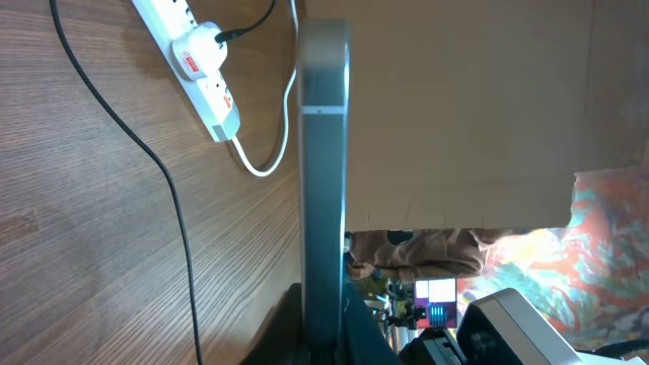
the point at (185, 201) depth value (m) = 0.40
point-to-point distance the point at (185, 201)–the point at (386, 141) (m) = 0.53
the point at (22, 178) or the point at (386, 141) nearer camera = point at (22, 178)
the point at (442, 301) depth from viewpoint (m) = 2.01
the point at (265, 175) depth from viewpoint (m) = 0.59
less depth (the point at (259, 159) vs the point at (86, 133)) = point at (86, 133)
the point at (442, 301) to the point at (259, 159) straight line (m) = 1.83
